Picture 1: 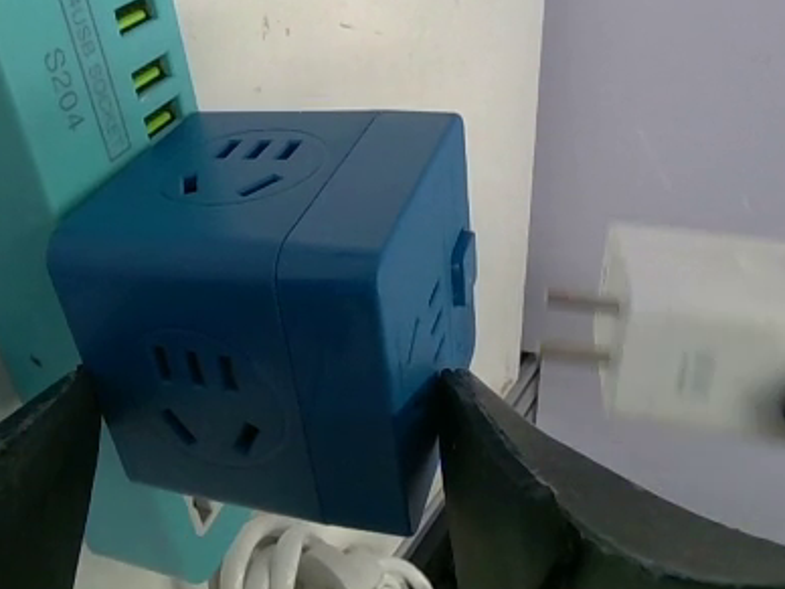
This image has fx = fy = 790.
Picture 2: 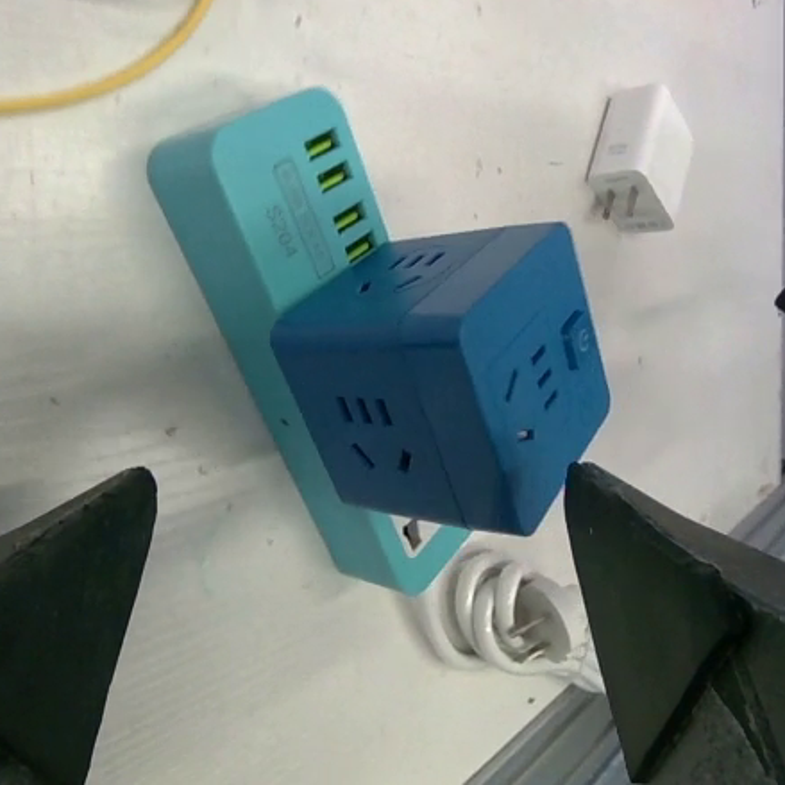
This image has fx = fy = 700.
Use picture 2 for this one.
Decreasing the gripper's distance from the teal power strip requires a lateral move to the left.
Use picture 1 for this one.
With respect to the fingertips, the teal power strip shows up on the left side of the frame.
